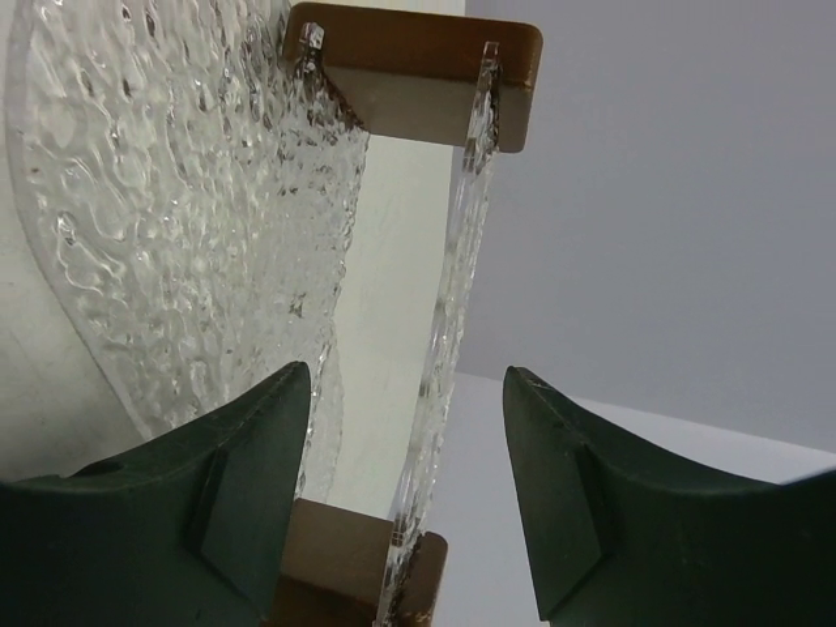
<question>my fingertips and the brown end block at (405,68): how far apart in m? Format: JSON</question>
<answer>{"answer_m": 0.093}</answer>
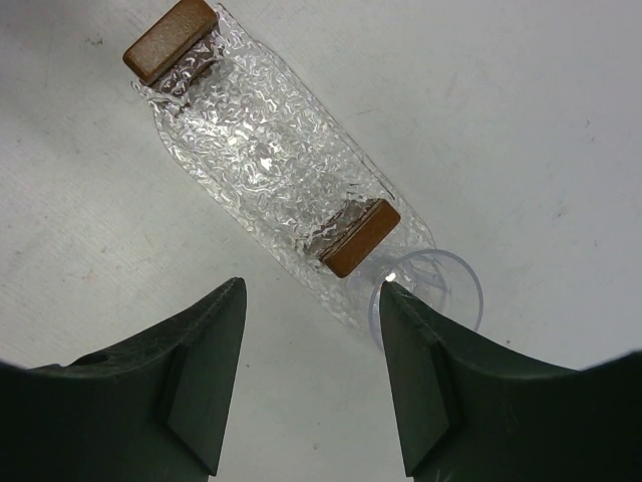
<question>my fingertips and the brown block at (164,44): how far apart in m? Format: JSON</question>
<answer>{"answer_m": 0.175}</answer>
